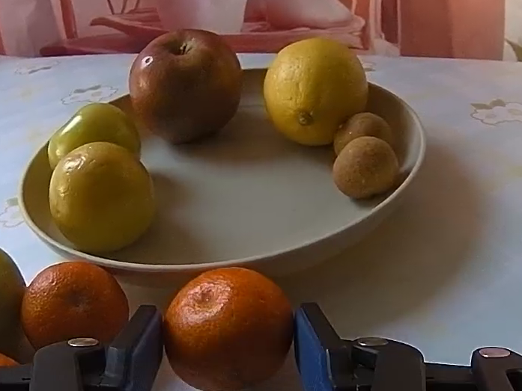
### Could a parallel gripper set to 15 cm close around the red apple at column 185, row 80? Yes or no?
Yes

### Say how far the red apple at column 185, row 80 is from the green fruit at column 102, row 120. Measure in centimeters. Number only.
5.1

